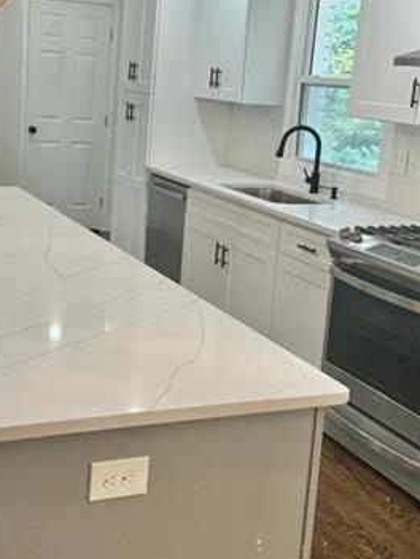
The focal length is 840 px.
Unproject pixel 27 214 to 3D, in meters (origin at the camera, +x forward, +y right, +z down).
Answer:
(3.33, -0.73, -0.26)

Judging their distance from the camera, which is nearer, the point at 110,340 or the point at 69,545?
the point at 69,545

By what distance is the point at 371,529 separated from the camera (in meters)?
3.06

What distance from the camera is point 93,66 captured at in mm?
7147

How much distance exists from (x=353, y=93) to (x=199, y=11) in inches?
69.8

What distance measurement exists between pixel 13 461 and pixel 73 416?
0.14 meters

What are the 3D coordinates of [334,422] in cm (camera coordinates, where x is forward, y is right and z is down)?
(367, 52, 60)

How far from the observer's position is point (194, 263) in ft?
16.4

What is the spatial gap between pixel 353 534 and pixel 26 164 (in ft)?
16.3

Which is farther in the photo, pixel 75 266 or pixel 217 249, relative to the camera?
pixel 217 249

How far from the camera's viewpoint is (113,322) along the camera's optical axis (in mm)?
2043

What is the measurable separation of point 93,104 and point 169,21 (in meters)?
2.00

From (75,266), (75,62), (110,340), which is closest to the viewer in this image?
(110,340)

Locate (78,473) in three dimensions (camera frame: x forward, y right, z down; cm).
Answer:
(158, -25, 36)

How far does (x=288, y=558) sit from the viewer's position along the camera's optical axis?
1884mm

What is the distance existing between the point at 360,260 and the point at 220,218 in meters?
1.39

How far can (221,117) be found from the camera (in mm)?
5716

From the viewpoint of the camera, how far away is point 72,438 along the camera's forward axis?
1558mm

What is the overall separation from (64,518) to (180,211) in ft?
12.1

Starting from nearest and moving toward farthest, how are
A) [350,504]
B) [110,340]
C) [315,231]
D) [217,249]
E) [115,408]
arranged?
[115,408], [110,340], [350,504], [315,231], [217,249]

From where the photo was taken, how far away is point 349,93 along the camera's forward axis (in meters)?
4.27

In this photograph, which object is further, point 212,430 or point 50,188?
point 50,188

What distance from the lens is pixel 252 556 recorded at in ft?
6.01
